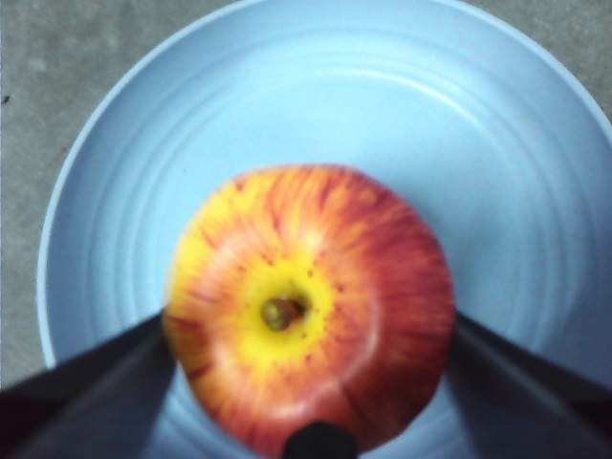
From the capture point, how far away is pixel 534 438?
0.286 feet

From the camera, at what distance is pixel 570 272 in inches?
5.89

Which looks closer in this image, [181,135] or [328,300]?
[328,300]

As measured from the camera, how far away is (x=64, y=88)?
199mm

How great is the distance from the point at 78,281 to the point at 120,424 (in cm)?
7.6

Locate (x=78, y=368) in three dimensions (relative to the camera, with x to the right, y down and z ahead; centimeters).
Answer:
(-4.7, 2.8, 8.8)

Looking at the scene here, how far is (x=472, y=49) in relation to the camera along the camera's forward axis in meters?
0.162

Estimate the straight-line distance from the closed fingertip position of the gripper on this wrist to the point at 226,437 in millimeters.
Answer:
59

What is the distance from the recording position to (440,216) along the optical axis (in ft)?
0.532

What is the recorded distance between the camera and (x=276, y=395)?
0.094 m

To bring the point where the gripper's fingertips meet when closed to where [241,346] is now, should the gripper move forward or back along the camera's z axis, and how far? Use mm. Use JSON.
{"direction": "back", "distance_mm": 36}

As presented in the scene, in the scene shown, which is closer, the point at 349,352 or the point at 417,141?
the point at 349,352

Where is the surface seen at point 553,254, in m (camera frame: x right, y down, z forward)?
(0.084, 0.009, 0.153)

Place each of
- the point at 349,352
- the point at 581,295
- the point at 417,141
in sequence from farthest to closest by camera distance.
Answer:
the point at 417,141 > the point at 581,295 > the point at 349,352

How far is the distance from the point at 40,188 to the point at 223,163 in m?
0.081

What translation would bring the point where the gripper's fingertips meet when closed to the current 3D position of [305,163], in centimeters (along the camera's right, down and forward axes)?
(-0.3, -5.2, 4.1)

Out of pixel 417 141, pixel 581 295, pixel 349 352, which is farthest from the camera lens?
pixel 417 141

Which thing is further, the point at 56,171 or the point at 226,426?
the point at 56,171

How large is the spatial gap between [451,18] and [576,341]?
122 mm

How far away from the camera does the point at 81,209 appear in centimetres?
15.9

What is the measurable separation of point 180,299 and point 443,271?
6.3 cm

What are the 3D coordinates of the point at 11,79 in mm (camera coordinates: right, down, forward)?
(-143, -70, 204)

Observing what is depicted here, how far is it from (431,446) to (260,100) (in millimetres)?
143

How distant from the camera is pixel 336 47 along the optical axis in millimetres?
177

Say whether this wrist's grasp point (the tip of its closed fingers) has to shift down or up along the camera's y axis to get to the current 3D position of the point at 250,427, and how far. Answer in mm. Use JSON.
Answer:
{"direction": "down", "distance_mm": 19}

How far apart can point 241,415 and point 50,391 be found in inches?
1.52

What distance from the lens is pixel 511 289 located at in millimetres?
152
